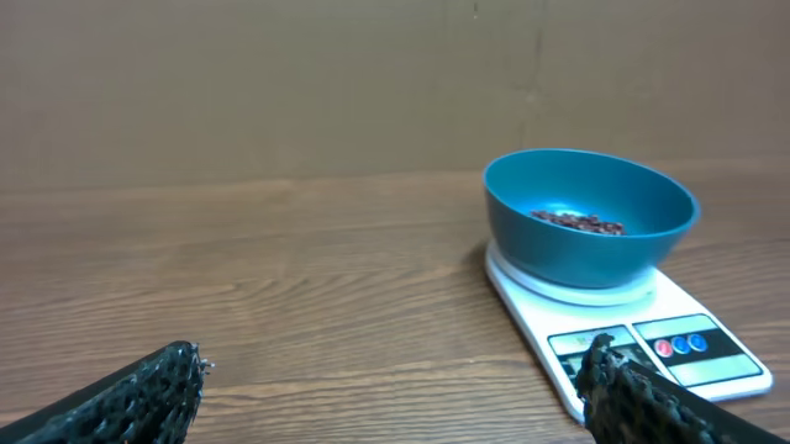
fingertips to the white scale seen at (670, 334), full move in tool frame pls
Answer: right: 209 millimetres, down: 137 millimetres, forward: 163 millimetres
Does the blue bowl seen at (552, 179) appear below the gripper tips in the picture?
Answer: no
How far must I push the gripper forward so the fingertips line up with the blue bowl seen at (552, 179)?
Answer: approx. 324 millimetres
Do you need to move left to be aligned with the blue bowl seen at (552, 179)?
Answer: no
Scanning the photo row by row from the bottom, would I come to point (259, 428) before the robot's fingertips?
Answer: yes
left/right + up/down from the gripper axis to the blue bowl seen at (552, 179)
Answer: right: 162 millimetres, down: 70 millimetres
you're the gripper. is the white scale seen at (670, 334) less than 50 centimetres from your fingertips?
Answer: yes
